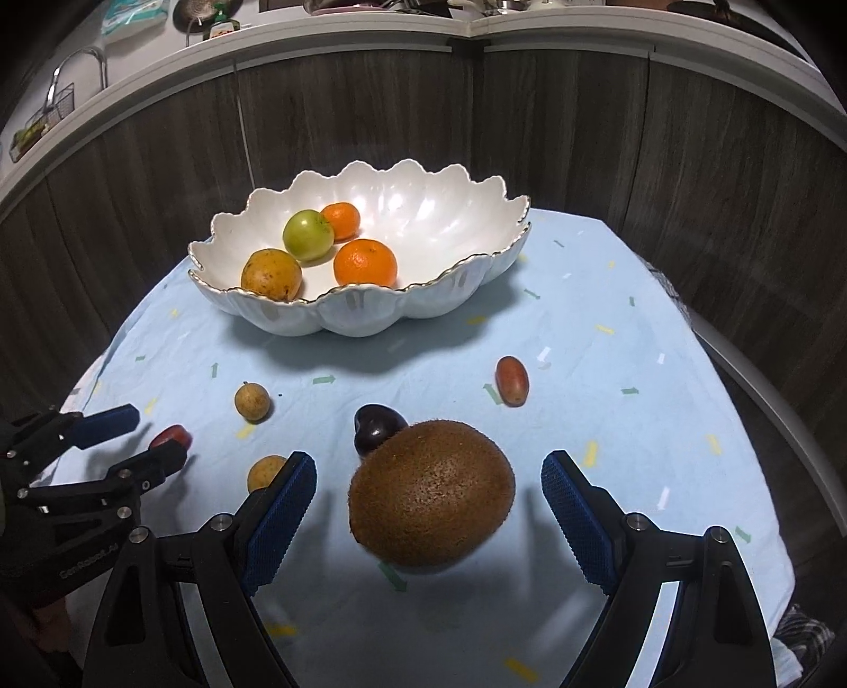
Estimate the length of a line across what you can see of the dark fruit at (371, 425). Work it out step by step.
True span: about 2.3 cm
Edges: (354, 438), (393, 410)
Apparent span = sqrt((393 - 354)^2 + (438 - 410)^2) = 48 px
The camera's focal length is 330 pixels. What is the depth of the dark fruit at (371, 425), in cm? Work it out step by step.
Depth = focal length * true span / apparent span = 330 * 2.3 / 48 = 15.8 cm
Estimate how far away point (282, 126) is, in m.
0.394
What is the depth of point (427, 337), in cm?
21.7
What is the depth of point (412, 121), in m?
0.492
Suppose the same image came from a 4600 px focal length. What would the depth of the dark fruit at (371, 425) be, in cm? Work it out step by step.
Depth = focal length * true span / apparent span = 4600 * 2.3 / 48 = 220.4 cm
